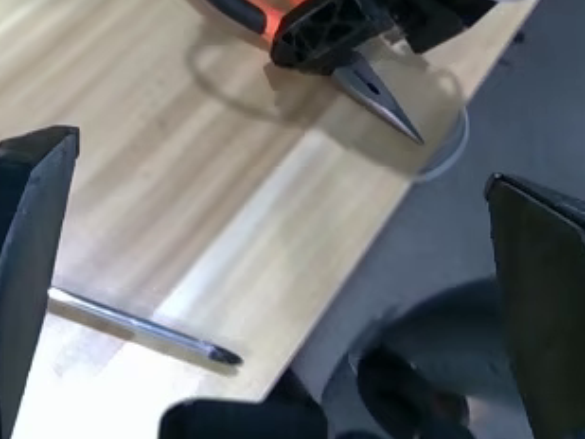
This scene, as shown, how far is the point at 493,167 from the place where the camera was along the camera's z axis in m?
1.18

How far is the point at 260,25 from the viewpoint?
35.8 centimetres

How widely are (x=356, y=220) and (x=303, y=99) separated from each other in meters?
0.07

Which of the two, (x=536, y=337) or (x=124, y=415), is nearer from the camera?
(x=536, y=337)

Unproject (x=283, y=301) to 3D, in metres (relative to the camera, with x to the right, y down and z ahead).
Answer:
(-0.005, 0.033, 0.305)

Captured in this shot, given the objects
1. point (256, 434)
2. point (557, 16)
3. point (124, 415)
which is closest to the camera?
point (256, 434)

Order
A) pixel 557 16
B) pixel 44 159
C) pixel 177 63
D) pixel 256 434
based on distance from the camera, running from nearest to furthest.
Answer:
pixel 256 434
pixel 44 159
pixel 177 63
pixel 557 16

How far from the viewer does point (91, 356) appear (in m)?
0.27

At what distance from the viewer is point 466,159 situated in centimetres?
116.9

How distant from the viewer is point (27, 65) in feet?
1.05

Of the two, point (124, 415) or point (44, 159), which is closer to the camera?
point (44, 159)

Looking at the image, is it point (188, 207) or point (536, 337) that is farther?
point (188, 207)

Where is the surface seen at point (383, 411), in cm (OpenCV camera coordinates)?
(7.2, 15.7, 63.9)

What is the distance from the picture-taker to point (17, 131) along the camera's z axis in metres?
0.30

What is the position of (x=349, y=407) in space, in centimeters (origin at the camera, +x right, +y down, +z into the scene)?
(4.9, 17.0, 70.2)

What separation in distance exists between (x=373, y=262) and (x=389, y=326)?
0.42 m

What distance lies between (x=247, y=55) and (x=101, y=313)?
0.15 m

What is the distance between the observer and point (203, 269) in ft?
0.99

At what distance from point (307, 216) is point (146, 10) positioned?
130mm

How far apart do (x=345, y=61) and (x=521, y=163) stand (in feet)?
2.97

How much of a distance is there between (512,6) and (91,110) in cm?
25.1

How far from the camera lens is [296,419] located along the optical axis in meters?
0.07

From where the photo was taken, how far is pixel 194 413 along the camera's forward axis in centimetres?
6.6
